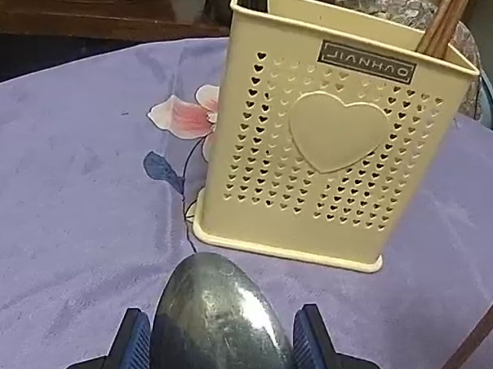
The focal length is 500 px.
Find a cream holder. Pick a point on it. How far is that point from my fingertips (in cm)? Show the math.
Where the fingertips would meet: at (221, 323), depth ≈ 13.1 cm
Cream holder: at (336, 135), depth ≈ 27.2 cm
Ahead = object depth − fingertip depth = 27.2 − 13.1 = 14.1 cm
Right of the fingertips ≈ 6.4 cm
Down from the fingertips ≈ -6.7 cm
Distance = √(ahead² + right² + down²) = √(14.1² + 6.4² + (-6.7)²) = 16.9 cm
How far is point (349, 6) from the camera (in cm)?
89.0
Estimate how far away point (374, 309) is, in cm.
30.0
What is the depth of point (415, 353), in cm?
27.3
